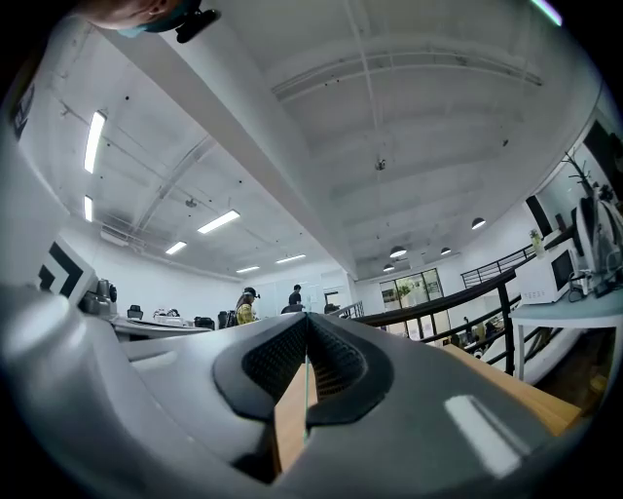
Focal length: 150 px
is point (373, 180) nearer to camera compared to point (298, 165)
Nope
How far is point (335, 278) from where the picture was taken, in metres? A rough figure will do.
5.7 meters
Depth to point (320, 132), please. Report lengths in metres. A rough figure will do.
2.1 meters
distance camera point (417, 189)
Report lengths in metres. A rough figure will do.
3.5 meters
